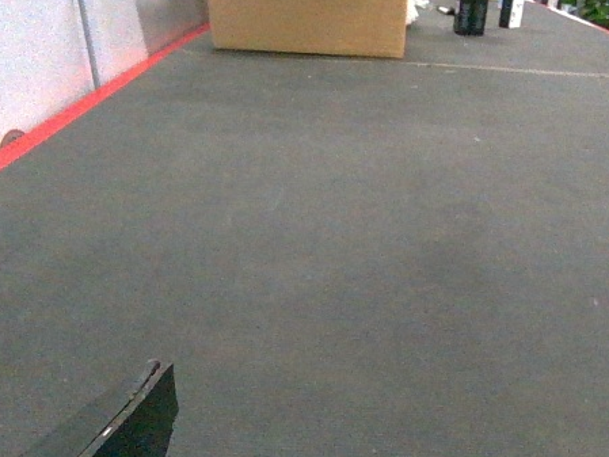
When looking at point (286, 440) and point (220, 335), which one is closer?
point (286, 440)

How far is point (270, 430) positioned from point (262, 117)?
654mm

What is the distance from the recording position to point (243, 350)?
0.418 m

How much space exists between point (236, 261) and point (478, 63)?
3.382 feet

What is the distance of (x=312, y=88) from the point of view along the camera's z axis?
1.078 metres

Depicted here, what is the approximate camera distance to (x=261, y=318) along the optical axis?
0.453 m

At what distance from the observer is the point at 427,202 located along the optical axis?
0.638 metres

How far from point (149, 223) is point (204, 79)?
60.9 cm

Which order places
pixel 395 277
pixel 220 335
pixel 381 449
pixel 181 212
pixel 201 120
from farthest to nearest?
pixel 201 120
pixel 181 212
pixel 395 277
pixel 220 335
pixel 381 449

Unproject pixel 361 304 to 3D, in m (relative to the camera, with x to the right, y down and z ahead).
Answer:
(0.049, 0.065, 0.465)

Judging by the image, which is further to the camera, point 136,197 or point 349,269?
point 136,197

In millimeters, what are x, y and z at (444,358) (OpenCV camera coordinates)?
(105, 99, 402)

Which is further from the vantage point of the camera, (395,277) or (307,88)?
(307,88)

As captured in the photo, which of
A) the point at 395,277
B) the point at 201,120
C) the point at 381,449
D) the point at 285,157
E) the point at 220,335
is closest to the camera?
the point at 381,449

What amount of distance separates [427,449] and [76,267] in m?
0.361

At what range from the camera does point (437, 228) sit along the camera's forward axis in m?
0.583

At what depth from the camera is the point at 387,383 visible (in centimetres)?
38.2

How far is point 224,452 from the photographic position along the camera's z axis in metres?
0.337

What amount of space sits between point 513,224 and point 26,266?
1.626 feet

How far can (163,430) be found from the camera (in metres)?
0.099

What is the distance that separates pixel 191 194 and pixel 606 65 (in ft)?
3.854

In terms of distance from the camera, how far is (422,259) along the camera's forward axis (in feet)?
1.725

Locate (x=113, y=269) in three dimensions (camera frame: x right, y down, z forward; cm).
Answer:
(-17.6, 3.8, 52.1)
